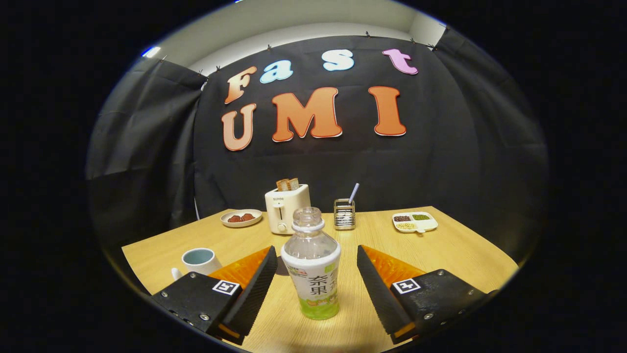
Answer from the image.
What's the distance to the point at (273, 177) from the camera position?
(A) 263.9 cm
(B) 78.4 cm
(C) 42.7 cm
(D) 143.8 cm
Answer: B
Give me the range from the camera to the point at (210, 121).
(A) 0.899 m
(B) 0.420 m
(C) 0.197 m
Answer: A
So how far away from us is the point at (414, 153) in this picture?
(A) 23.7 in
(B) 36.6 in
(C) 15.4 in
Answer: A
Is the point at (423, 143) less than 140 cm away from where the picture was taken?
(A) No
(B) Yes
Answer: B
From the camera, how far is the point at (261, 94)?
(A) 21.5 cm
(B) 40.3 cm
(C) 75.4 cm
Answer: C
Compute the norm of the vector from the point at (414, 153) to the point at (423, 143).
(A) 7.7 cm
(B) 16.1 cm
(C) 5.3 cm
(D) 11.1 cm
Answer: A
